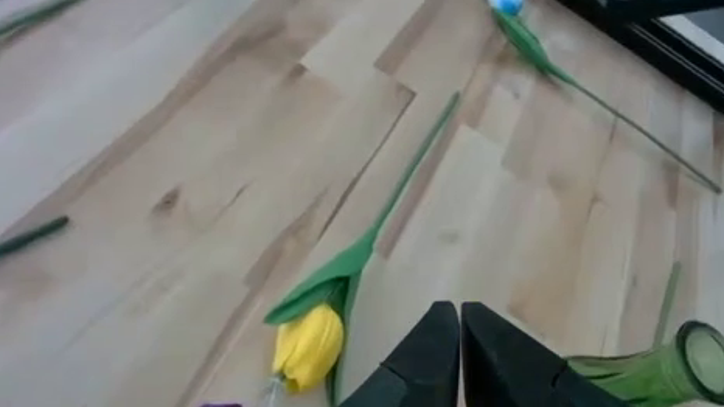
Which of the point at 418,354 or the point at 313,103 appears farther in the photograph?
the point at 313,103

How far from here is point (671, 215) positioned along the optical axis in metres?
0.442

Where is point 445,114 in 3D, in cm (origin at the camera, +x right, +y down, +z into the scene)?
(6.9, -7.3, 41.4)

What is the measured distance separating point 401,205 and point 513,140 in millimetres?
139

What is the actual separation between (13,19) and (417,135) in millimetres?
267

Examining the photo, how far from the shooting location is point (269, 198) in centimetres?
32.2

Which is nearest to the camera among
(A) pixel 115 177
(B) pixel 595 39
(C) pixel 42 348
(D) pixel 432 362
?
(D) pixel 432 362

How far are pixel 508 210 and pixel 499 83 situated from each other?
0.142 m

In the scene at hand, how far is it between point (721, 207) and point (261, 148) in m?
0.454

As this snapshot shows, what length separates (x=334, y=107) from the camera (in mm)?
380

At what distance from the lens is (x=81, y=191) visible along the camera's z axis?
0.289 metres

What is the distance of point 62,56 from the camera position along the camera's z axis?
1.090 ft

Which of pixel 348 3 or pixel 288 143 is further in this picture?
pixel 348 3

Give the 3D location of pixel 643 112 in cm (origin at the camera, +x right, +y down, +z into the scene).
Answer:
(30.4, -9.8, 51.8)

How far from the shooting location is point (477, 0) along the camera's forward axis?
524 mm

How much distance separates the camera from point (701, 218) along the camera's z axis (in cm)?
45.5

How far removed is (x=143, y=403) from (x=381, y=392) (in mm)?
216

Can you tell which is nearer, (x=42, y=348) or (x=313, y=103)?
(x=42, y=348)

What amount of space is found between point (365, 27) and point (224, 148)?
18.3 centimetres

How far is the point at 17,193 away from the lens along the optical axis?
0.279 m

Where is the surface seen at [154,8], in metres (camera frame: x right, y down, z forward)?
(-0.144, -0.136, 0.377)

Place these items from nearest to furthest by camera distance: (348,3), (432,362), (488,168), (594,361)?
1. (432,362)
2. (594,361)
3. (488,168)
4. (348,3)

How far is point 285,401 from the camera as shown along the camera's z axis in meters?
0.259
